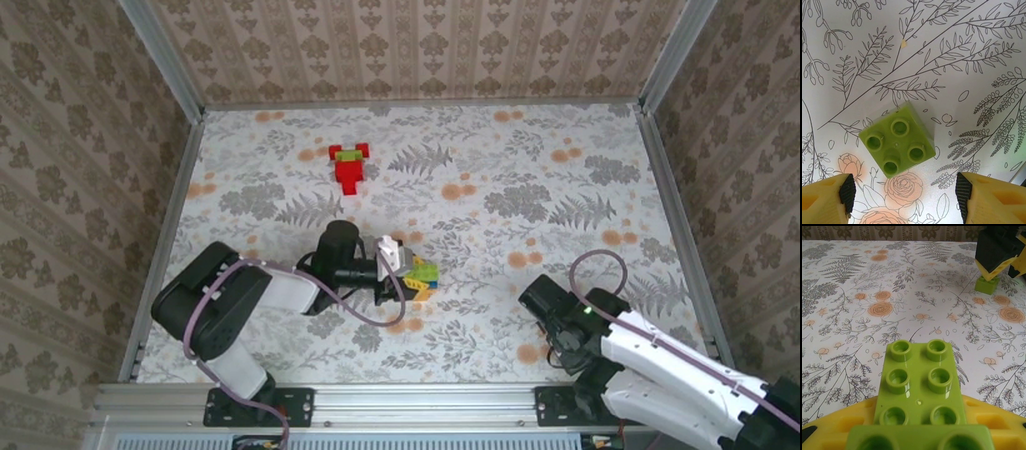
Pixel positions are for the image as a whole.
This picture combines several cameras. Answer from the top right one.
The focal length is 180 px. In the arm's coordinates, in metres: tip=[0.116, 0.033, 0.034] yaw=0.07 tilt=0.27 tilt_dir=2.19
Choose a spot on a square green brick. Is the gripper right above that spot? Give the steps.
Square green brick: at (896, 139)
Spot straight below the gripper: (907, 174)
Gap right in the image ~ -0.005 m
Gap up in the image ~ 0.020 m
Image right, in the arm's axes = (cos(yaw), sin(yaw)) = (cos(0.07), sin(0.07)) = (0.998, 0.070)
Image up, in the arm's axes = (-sin(yaw), cos(yaw)) = (-0.070, 0.998)
Move = gap right * image right + gap up * image up = -0.005 * (0.998, 0.070) + 0.020 * (-0.070, 0.998) = (-0.006, 0.020) m
New position = tip + move = (0.116, 0.033) + (-0.006, 0.020) = (0.110, 0.053) m
Distance to move = sqrt((-0.006)**2 + 0.020**2) = 0.021 m
Lined up (within 0.02 m)? 0.021 >= 0.02, so no
